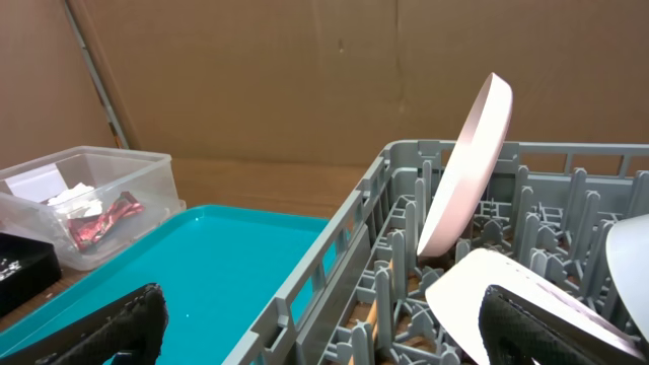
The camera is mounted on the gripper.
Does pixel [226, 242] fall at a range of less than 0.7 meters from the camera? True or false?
true

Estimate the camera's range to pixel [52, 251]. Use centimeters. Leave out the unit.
43.5

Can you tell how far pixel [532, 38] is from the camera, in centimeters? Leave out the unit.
45.8

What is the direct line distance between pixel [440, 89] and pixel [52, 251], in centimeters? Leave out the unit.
61.5

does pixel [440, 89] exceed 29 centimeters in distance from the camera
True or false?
true

